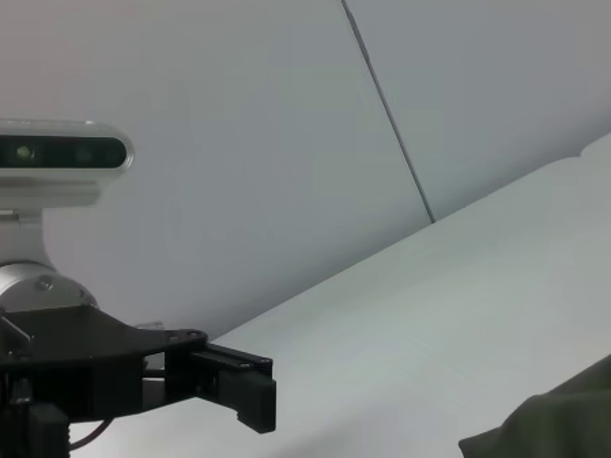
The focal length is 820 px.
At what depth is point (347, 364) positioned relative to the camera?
0.639 metres

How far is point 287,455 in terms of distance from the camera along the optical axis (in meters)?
0.553

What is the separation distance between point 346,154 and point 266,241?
0.122 meters

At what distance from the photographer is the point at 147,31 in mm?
769

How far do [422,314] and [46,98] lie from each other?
39.1cm

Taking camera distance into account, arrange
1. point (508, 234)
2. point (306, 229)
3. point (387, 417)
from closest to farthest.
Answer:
point (387, 417)
point (508, 234)
point (306, 229)

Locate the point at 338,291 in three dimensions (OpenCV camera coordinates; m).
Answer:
(0.032, 0.061, 0.796)

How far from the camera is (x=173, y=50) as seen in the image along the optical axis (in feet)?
2.554

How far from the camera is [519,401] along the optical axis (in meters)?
0.495

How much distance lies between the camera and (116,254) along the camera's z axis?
815 millimetres

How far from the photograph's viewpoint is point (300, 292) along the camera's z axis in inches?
33.96

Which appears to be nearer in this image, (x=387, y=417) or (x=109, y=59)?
(x=387, y=417)

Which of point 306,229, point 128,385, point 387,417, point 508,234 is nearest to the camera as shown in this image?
point 128,385

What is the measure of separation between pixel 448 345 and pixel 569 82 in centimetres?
42.6

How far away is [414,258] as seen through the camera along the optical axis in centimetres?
78.7

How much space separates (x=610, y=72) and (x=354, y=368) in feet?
1.614

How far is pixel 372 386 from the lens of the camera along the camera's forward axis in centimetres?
59.0

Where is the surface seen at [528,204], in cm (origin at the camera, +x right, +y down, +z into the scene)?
(21.3, -2.3, 78.4)

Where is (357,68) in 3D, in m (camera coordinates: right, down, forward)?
(0.052, -0.162, 0.829)

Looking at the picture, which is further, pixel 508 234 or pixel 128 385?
pixel 508 234

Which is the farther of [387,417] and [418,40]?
[418,40]

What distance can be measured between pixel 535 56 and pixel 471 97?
0.272 feet
